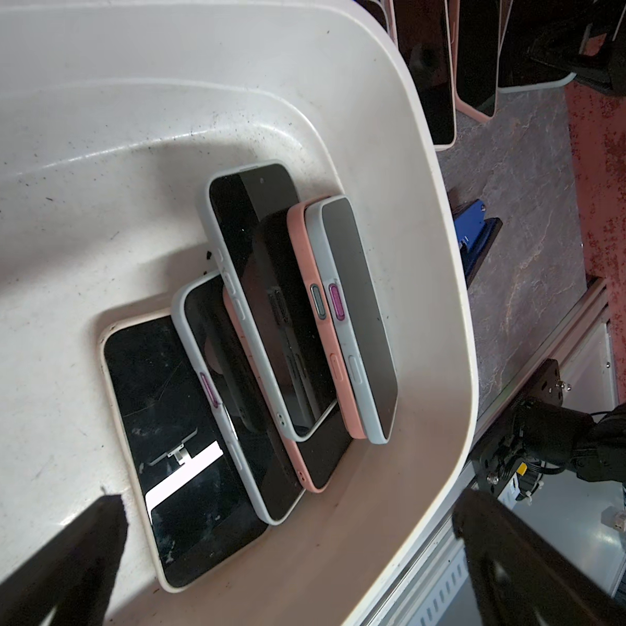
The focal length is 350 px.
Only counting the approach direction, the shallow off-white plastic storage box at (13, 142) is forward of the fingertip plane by 11 cm.
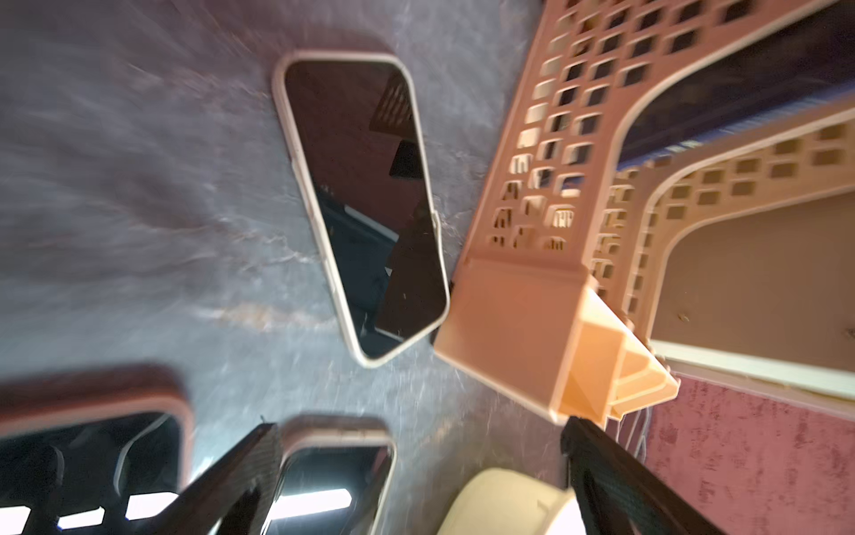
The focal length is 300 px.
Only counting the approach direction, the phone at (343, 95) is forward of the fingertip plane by 11 cm.
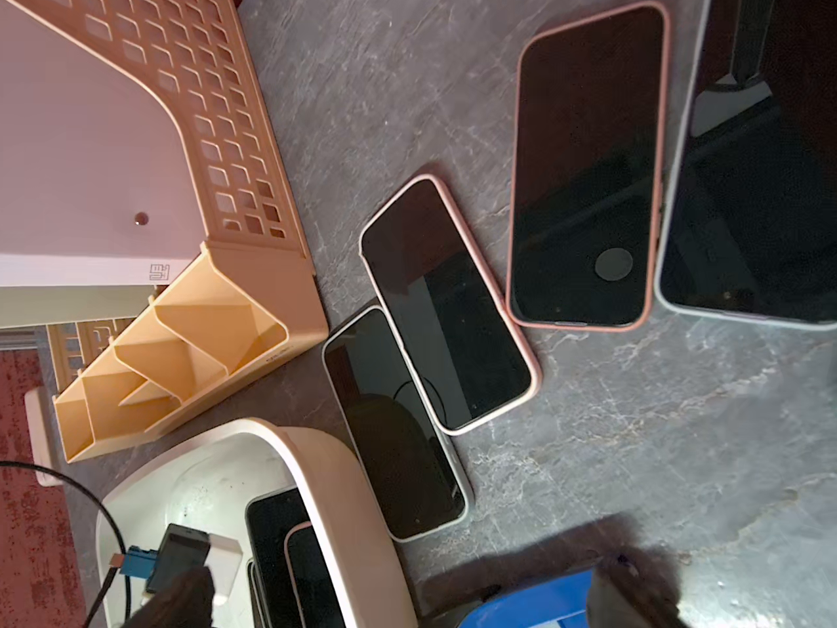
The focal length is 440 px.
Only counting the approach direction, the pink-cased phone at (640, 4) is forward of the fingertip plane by 20 cm.
